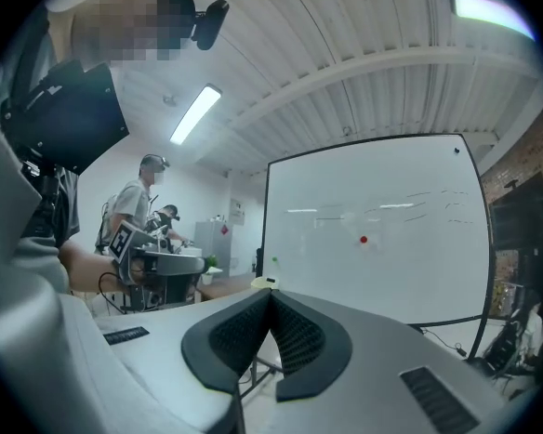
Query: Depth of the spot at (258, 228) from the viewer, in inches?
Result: 179.9
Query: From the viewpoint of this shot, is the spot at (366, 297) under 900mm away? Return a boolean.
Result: True
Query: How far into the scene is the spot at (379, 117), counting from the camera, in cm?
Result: 177.0
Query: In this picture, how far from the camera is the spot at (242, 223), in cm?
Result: 402.7
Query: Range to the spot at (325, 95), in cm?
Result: 161.0
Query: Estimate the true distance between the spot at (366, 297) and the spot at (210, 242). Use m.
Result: 2.723
